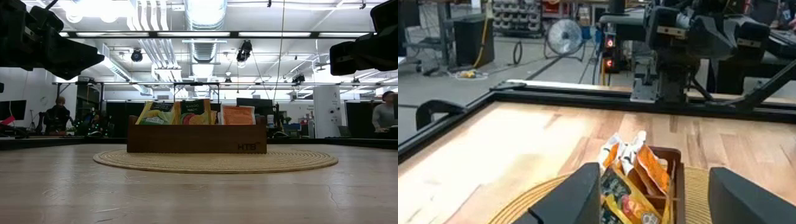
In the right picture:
Question: Along the line the hand is pointing, how far ahead of the fingertips does the tea at pixel (634, 218) lie (centimeters)?
Answer: Approximately 18.3 cm

Question: Distance and direction, both horizontal and vertical, from the gripper's aim to the tea at pixel (634, 218) (centimeters)?
Answer: 0.3 cm to the left / 14.1 cm down

